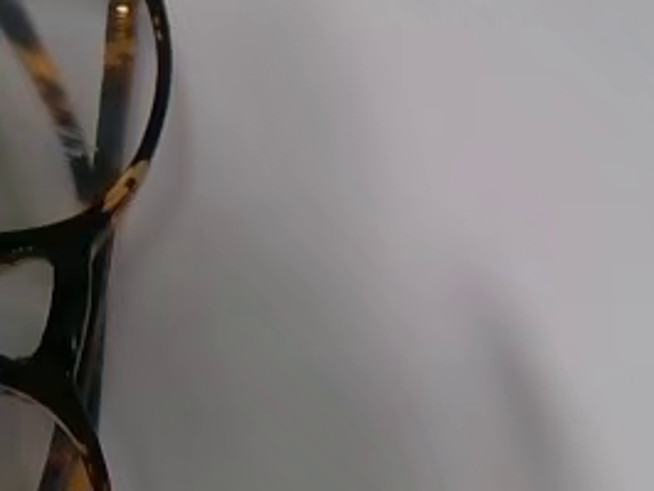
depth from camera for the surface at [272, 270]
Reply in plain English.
Approximately 15.7 cm.
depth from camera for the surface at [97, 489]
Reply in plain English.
Approximately 12.3 cm.
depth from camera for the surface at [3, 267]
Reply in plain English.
Approximately 12.9 cm.
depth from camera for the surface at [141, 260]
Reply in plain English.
Approximately 14.3 cm.
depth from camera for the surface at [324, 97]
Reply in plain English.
Approximately 18.0 cm.
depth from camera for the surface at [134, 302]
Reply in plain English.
Approximately 13.9 cm.
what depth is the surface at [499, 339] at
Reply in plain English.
The surface at [499, 339] sits about 17.8 cm away.
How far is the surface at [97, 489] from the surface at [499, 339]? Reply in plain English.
Straight line: 8.3 cm.
